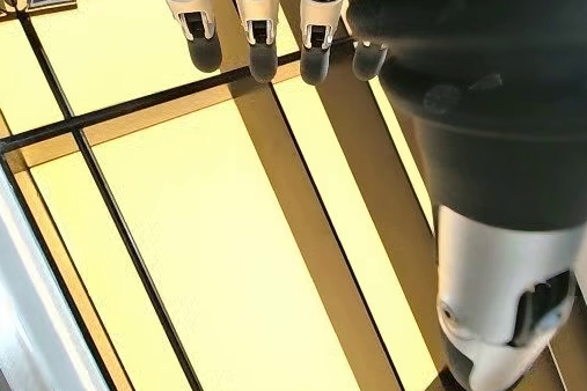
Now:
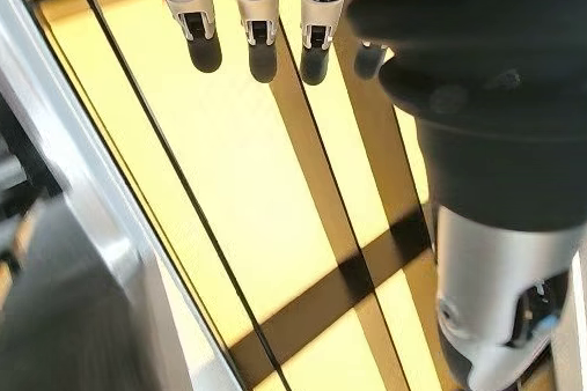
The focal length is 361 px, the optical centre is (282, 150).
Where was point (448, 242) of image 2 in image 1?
on the gripper
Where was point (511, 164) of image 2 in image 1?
on the gripper
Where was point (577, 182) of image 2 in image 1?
on the gripper
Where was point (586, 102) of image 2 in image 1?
on the gripper
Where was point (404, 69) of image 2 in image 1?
on the gripper
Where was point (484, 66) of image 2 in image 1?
on the gripper
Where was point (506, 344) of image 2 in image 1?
on the gripper
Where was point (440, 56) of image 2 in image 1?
on the gripper
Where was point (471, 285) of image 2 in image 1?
on the gripper
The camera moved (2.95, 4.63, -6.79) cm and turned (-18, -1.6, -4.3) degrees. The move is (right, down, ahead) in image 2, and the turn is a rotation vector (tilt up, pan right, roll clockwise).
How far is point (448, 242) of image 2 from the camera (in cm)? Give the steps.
In image 1: it moves with the camera, so can't triangulate
Estimated depth ≈ 7.6 cm
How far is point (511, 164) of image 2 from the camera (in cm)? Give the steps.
In image 1: it moves with the camera, so can't triangulate
Estimated depth ≈ 5.6 cm
